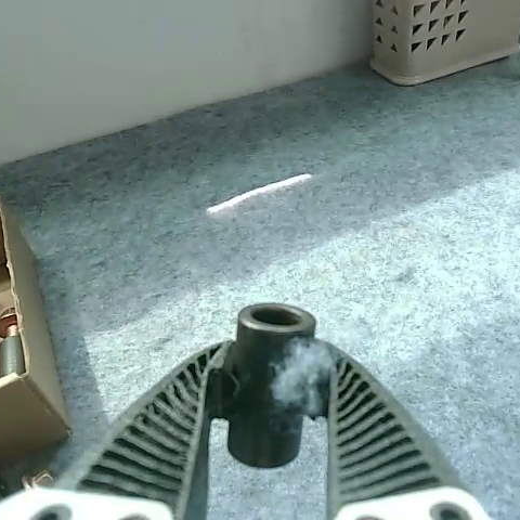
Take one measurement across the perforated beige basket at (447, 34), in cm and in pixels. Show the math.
Physical size: about 14.2 cm
Edges: (373, 42), (519, 42)
Size in the image = 519 - 373 = 146 px
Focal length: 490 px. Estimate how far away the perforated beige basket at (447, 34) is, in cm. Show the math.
Depth = focal length * physical size / size in the image = 490 * 14.2 / 146 = 47.7 cm
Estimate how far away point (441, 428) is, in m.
0.221
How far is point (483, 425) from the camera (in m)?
0.220
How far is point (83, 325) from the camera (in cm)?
28.0
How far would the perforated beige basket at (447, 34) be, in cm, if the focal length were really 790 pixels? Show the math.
Depth = focal length * physical size / size in the image = 790 * 14.2 / 146 = 76.8 cm
